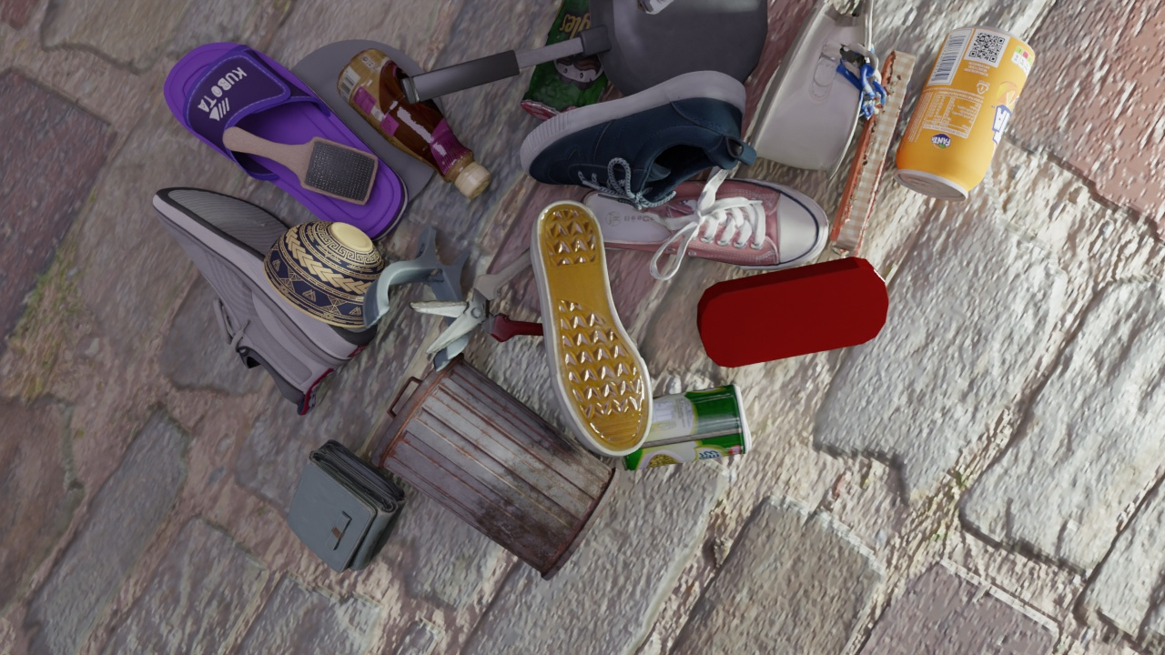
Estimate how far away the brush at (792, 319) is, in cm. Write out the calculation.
Opposite edges: (698, 330), (888, 294)
True size parallel to the image plane ~ 18.1 cm
Size in pixels = sqrt((888 - 698)**2 + (330 - 294)**2) = 193 px
Focal length ~ 840 px
Depth = focal length * true size / size in pixels = 840 * 18.1 / 193 = 78.8 cm
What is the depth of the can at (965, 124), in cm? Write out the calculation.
Opposite edges: (997, 29), (926, 195)
True size parallel to the image plane ~ 16.4 cm
Size in pixels = sqrt((997 - 926)**2 + (195 - 29)**2) = 181 px
Depth = focal length * true size / size in pixels = 840 * 16.4 / 181 = 76.1 cm
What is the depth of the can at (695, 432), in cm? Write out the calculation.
Opposite edges: (623, 460), (751, 440)
True size parallel to the image plane ~ 12.3 cm
Size in pixels = sqrt((751 - 623)**2 + (460 - 440)**2) = 130 px
Depth = focal length * true size / size in pixels = 840 * 12.3 / 130 = 79.5 cm
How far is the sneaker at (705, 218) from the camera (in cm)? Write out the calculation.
Opposite edges: (601, 234), (824, 212)
True size parallel to the image plane ~ 20.8 cm
Size in pixels = sqrt((824 - 601)**2 + (234 - 212)**2) = 224 px
Depth = focal length * true size / size in pixels = 840 * 20.8 / 224 = 78.0 cm
